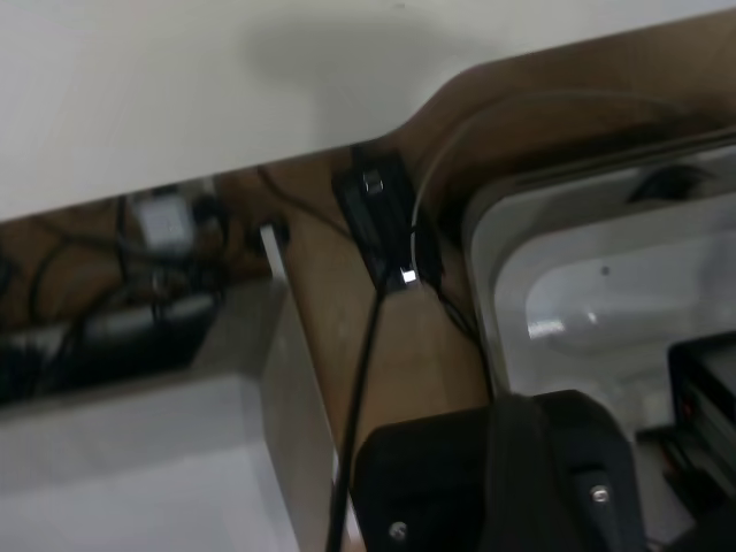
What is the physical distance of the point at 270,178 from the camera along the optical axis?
0.76m

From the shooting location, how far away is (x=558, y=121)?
0.78 metres

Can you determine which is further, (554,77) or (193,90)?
(554,77)

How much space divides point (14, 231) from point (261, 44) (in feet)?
1.75

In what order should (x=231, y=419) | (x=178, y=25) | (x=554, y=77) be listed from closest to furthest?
(x=178, y=25) → (x=231, y=419) → (x=554, y=77)

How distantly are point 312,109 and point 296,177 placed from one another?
39.2 centimetres

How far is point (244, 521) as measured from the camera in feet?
1.77

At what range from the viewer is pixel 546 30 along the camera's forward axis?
0.36 metres

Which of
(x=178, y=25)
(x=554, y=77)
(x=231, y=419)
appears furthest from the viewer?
(x=554, y=77)

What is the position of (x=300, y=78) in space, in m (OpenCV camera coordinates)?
(-0.039, -0.106, 0.365)

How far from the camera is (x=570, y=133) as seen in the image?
30.97 inches

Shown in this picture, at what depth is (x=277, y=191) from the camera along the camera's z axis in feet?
2.51

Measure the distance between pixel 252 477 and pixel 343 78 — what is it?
31.1cm

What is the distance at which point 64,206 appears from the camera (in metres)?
0.39

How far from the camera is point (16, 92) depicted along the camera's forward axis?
1.198 feet

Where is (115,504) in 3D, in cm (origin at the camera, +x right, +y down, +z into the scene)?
(-19.5, 16.5, 53.3)

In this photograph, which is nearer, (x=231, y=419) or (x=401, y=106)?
(x=401, y=106)

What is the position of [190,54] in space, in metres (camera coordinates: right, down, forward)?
(-0.094, -0.117, 0.360)

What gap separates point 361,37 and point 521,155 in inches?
18.46

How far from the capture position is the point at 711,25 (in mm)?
748

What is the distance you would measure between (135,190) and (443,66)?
0.18 meters

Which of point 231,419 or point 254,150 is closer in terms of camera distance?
point 254,150

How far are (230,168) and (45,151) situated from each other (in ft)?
0.32
